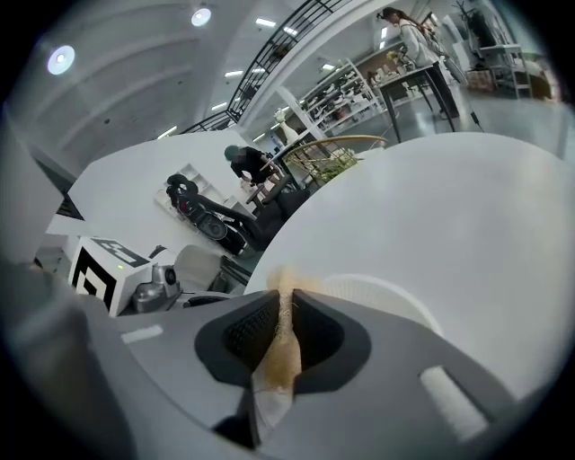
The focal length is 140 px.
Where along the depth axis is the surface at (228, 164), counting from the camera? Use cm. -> That's 290.2cm.
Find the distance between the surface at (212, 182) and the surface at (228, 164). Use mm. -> The distance is about 658mm.
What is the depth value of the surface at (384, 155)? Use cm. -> Approximately 21.4cm.
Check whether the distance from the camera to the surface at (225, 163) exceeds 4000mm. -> No.
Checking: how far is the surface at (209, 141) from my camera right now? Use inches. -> 104.6in from the camera.
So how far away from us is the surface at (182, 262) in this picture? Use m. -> Around 0.723m.
